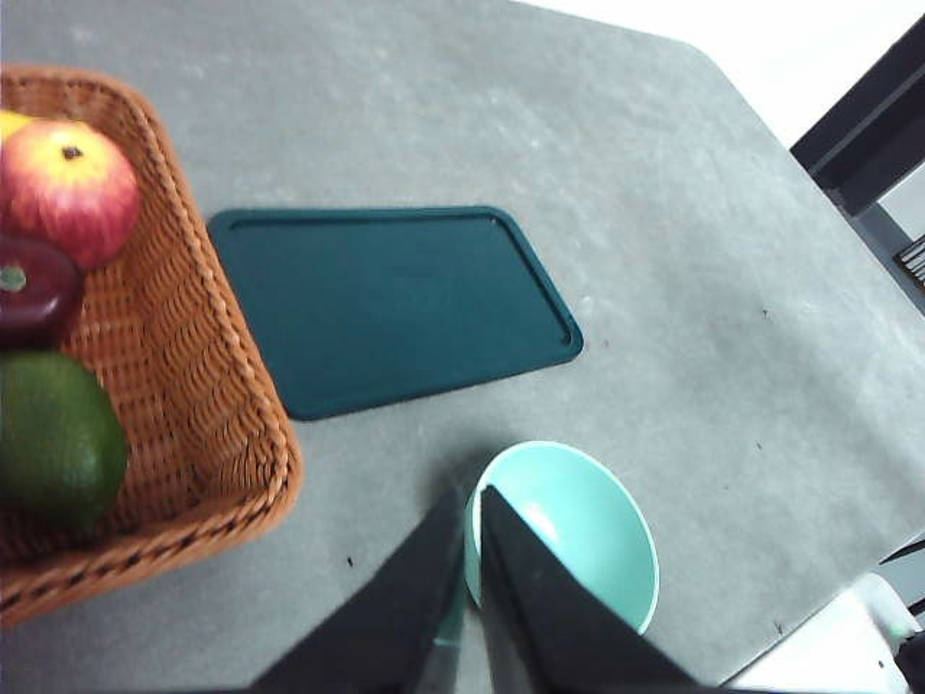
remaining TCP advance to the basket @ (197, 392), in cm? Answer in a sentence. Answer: The remaining forward travel before the fingers are even with the basket @ (197, 392) is 20.2 cm.
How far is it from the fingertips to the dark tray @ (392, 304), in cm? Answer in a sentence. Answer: The separation between the fingertips and the dark tray @ (392, 304) measures 35.5 cm.
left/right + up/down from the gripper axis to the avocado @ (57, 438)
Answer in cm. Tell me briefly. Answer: Move the gripper 17.3 cm left and 6.0 cm down.
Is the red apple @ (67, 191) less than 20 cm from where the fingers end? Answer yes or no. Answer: No.
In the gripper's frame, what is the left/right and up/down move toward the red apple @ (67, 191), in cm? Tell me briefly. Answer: Shift 19.7 cm left and 3.0 cm up.
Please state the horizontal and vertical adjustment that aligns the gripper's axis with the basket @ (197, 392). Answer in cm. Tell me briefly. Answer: The gripper should go 14.2 cm left and 6.9 cm down.
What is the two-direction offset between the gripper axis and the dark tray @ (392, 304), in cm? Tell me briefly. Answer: It's 5.9 cm left and 6.4 cm down.
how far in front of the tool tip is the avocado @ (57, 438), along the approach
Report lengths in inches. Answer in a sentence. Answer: Ignoring sideways offset, the avocado @ (57, 438) is ahead of the fingertips along the gripper's pointing direction by 5.4 in.
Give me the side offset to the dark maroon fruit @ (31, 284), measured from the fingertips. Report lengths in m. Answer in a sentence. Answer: To be in line with the dark maroon fruit @ (31, 284), the fingertips should slide 0.197 m left.
